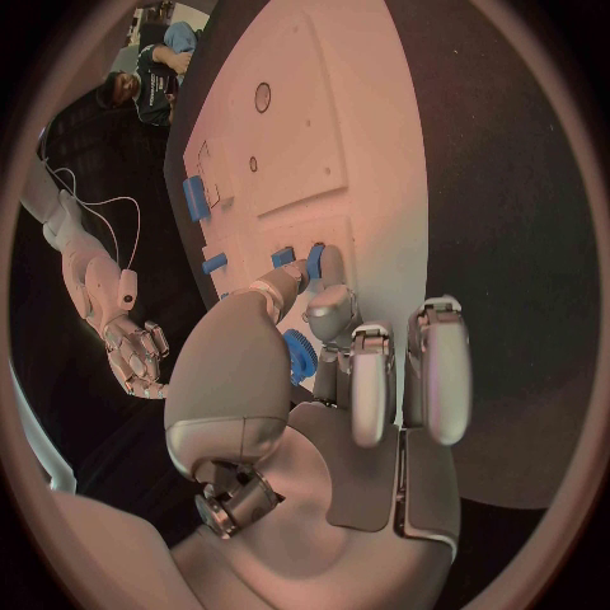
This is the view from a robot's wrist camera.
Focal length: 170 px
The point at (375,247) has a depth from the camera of 11cm.
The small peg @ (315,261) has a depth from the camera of 12cm.
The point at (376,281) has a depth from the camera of 12cm.
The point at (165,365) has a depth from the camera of 87cm.
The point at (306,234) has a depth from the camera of 14cm.
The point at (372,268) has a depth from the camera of 12cm.
